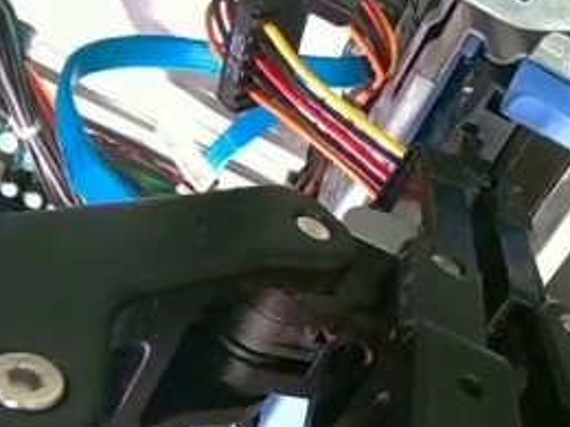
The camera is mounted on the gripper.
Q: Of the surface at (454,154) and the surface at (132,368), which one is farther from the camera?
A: the surface at (454,154)
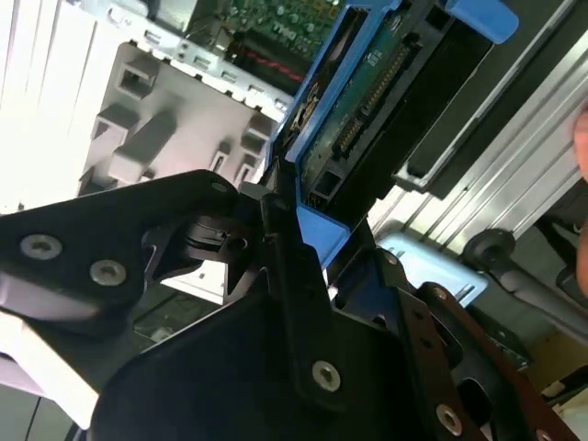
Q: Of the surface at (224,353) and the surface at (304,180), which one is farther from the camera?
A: the surface at (304,180)
